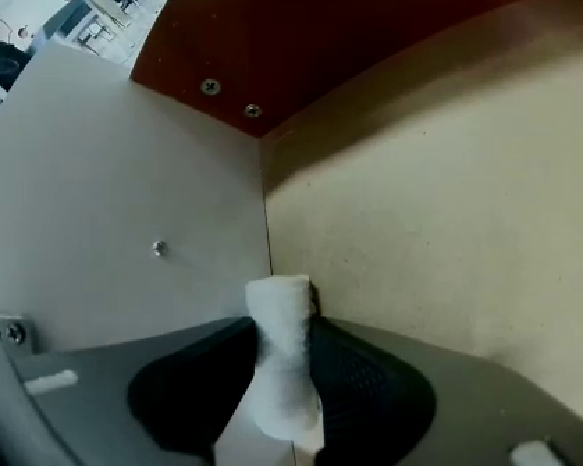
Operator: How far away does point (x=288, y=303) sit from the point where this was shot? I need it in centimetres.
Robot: Point (x=288, y=303) sits about 10.8cm away.
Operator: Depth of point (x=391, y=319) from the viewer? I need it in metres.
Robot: That's 0.107m.
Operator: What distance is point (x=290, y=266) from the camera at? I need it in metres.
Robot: 0.136m.
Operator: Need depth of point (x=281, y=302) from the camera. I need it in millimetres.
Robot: I'd say 108mm.
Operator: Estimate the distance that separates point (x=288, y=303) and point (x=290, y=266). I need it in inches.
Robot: Close to 1.3in.
